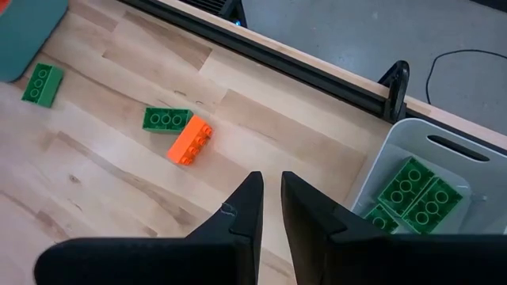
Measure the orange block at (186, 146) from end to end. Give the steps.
True size: about 6.3 cm
Edge pixels: (176, 162), (204, 121)
Apparent size = sqrt((204 - 176)^2 + (162 - 121)^2) = 50 px
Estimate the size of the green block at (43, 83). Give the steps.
True size: about 6.3 cm
Edge pixels: (36, 103), (50, 65)
Apparent size = sqrt((50 - 36)^2 + (103 - 65)^2) = 40 px
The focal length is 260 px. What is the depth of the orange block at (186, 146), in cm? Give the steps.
Distance = focal length * true size / apparent size = 260 * 6.3 / 50 = 32.8 cm
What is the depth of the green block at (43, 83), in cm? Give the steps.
Distance = focal length * true size / apparent size = 260 * 6.3 / 40 = 41.0 cm
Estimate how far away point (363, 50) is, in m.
1.224
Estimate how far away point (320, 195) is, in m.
0.082
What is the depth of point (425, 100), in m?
1.135
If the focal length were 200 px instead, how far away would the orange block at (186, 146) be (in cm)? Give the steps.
Distance = focal length * true size / apparent size = 200 * 6.3 / 50 = 25.2 cm
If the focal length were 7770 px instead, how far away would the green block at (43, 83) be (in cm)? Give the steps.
Distance = focal length * true size / apparent size = 7770 * 6.3 / 40 = 1223.8 cm
